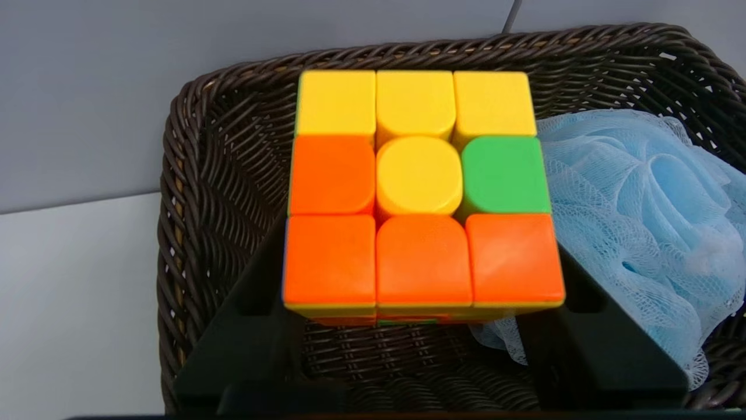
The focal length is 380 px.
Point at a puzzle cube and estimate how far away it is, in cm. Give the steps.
Location: (419, 193)
Edges: (376, 178), (461, 175)
Span in the image = sqrt((461 - 376)**2 + (178 - 175)**2) = 85 px
Physical span ~ 1.9 cm
Distance = focal length * physical span / span in the image = 380 * 1.9 / 85 = 8.5 cm
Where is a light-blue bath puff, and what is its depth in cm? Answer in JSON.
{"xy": [641, 198], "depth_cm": 14.7}
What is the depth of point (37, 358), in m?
0.223
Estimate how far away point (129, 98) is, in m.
0.202
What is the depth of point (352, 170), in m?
0.084
